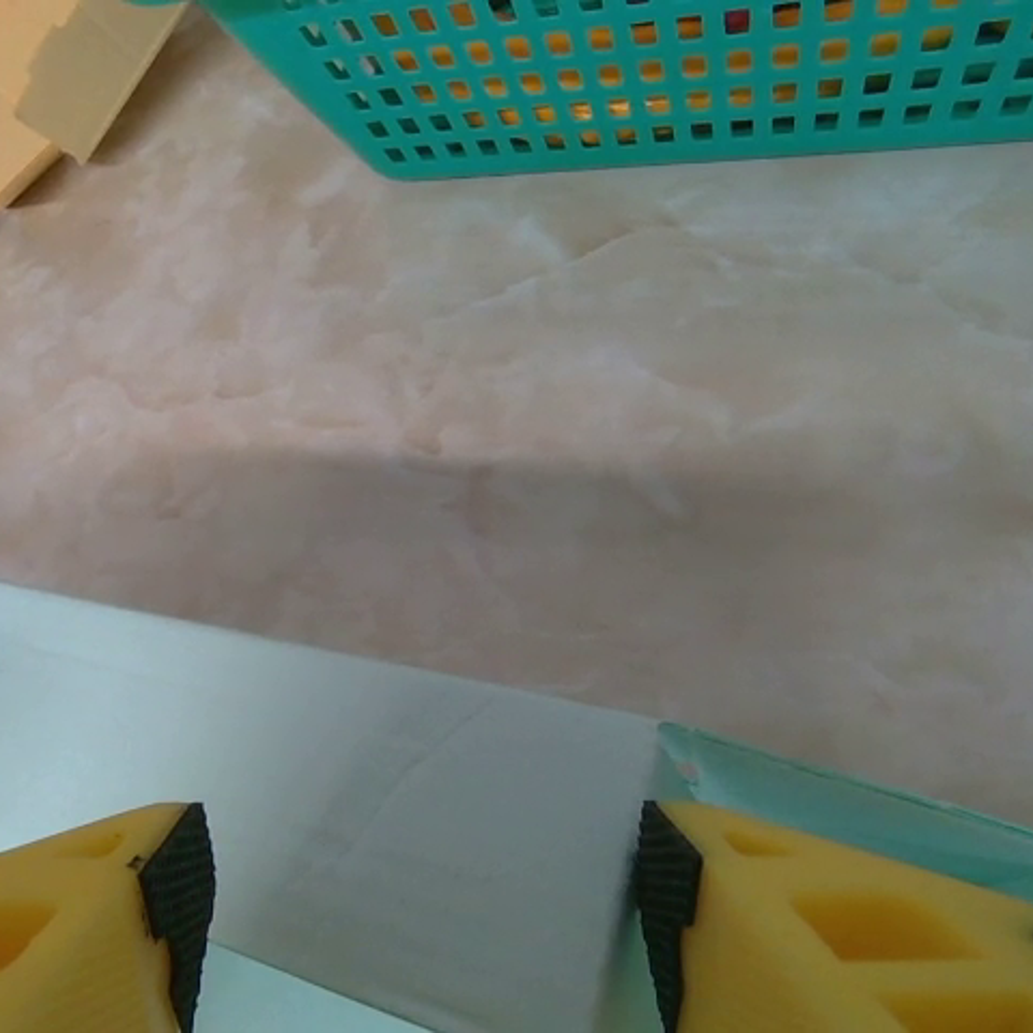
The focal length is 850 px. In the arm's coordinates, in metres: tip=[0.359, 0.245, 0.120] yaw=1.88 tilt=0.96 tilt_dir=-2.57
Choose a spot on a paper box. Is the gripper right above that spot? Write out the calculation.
Paper box: pixel (270, 797)
Where the gripper would land: (447, 851)
Error right in the picture ≈ -0.024 m
Error up in the picture ≈ 0.008 m
Picture right, in the arm's axes = (cos(yaw), sin(yaw)) = (cos(1.88), sin(1.88)) = (-0.304, 0.953)
Picture up, in the arm's axes = (-sin(yaw), cos(yaw)) = (-0.953, -0.304)
Move = error right × picture right + error up × picture up = -0.024 × (-0.304, 0.953) + 0.008 × (-0.953, -0.304) = (0.000, -0.025) m
New position = tip + move = (0.359, 0.245) + (0.000, -0.025) = (0.359, 0.220) m
Distance to move = √(0.000² + (-0.025)²) = 0.025 m
Lined up (within 0.02 m)? 0.025 ≥ 0.02, so no
